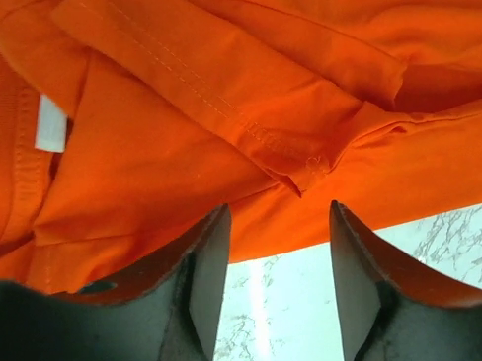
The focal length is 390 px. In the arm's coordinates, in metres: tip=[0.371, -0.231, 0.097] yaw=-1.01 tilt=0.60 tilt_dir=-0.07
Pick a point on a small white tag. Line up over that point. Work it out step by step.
Small white tag: pixel (51, 117)
Where the gripper would land: (229, 149)
Offset right in the picture ≈ -0.081 m
Offset up in the picture ≈ 0.027 m
Picture right, in the arm's axes = (cos(yaw), sin(yaw)) = (cos(-1.01), sin(-1.01)) = (0.532, -0.847)
Picture up, in the arm's axes = (-sin(yaw), cos(yaw)) = (0.847, 0.532)
Move = offset right · picture right + offset up · picture up = -0.081 · (0.532, -0.847) + 0.027 · (0.847, 0.532) = (-0.020, 0.083) m
Target = tip + move = (0.371, -0.231) + (-0.020, 0.083) = (0.351, -0.148) m
Length of the move = √((-0.020)² + 0.083²) = 0.085 m
Already lined up (within 0.02 m)? 0.085 ≥ 0.02, so no
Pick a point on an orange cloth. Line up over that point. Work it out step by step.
Orange cloth: pixel (396, 72)
Where the gripper would land: (229, 149)
Offset right in the picture ≈ 0.102 m
Offset up in the picture ≈ 0.034 m
Picture right, in the arm's axes = (cos(yaw), sin(yaw)) = (cos(-1.01), sin(-1.01)) = (0.532, -0.847)
Picture up, in the arm's axes = (-sin(yaw), cos(yaw)) = (0.847, 0.532)
Move = offset right · picture right + offset up · picture up = 0.102 · (0.532, -0.847) + 0.034 · (0.847, 0.532) = (0.083, -0.068) m
Target = tip + move = (0.371, -0.231) + (0.083, -0.068) = (0.454, -0.299) m
Length of the move = √(0.083² + (-0.068)²) = 0.107 m
Already lined up (within 0.02 m)? 0.107 ≥ 0.02, so no
